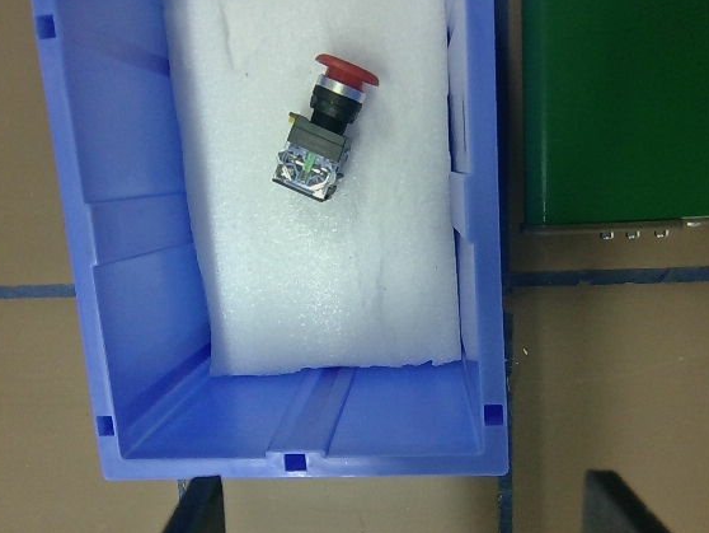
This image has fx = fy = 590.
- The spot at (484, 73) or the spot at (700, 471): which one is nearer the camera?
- The closer one is the spot at (484, 73).
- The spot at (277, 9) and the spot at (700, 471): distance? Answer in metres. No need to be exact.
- ~0.41 m
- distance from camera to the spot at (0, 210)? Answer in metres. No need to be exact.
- About 0.42 m from the camera.
